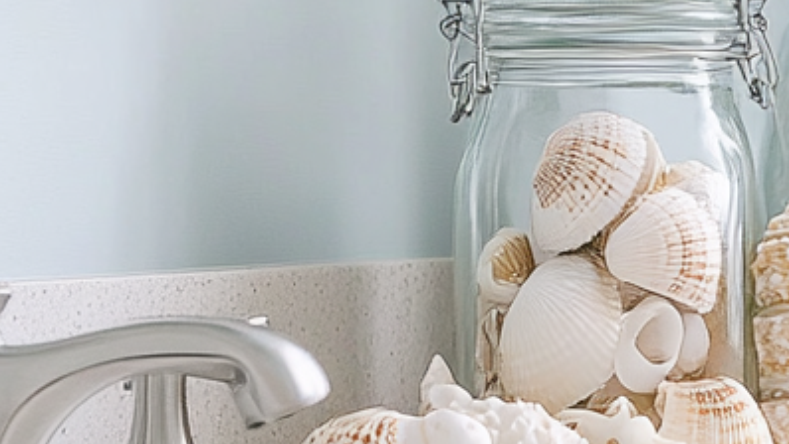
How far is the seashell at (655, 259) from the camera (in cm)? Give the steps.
Opposite edges: (608, 234), (720, 280)
Real size ≈ 5.8 cm
Apparent size = √((720 - 608)² + (280 - 234)²) = 121 px
Focal length ≈ 2510 px
Distance from the camera = focal length · real size / apparent size = 2510 · 5.8 / 121 = 120.3 cm
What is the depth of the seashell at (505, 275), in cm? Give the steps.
Opposite edges: (524, 233), (481, 311)
Real size ≈ 4.4 cm
Apparent size = √((524 - 481)² + (311 - 233)²) = 89 px
Distance from the camera = focal length · real size / apparent size = 2510 · 4.4 / 89 = 124.1 cm
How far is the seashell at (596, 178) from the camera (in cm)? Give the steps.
Opposite edges: (530, 244), (651, 134)
Real size ≈ 7.8 cm
Apparent size = √((651 - 530)² + (244 - 134)²) = 164 px
Distance from the camera = focal length · real size / apparent size = 2510 · 7.8 / 164 = 119.4 cm
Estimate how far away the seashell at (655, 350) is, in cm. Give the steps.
Opposite edges: (651, 295), (651, 392)
Real size ≈ 4.7 cm
Apparent size = 392 - 295 = 97 px
Distance from the camera = focal length · real size / apparent size = 2510 · 4.7 / 97 = 121.6 cm
